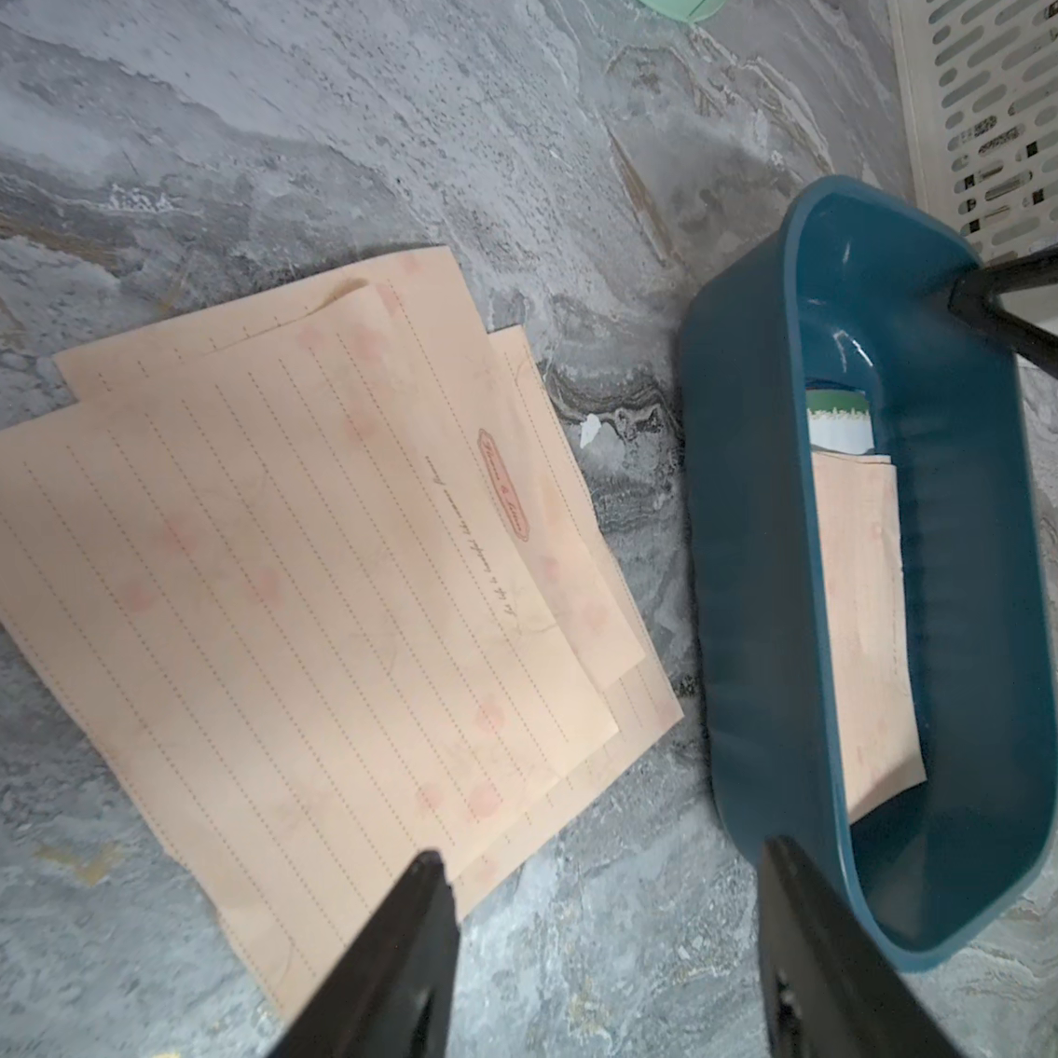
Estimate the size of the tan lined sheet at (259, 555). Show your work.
Actual span ≈ 14.0 cm
Opposite edges: (141, 386), (469, 857)
Apparent span = √((469 − 141)² + (857 − 386)²) = 574 px
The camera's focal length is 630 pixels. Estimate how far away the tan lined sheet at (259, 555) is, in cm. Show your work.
Distance from the camera = focal length × actual span ÷ apparent span = 630 × 14.0 ÷ 574 = 15.4 cm
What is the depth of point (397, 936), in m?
0.074
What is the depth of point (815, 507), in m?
0.185
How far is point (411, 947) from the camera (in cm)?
7.3
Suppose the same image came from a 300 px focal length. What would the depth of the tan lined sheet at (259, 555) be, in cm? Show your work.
Distance from the camera = focal length × actual span ÷ apparent span = 300 × 14.0 ÷ 574 = 7.3 cm
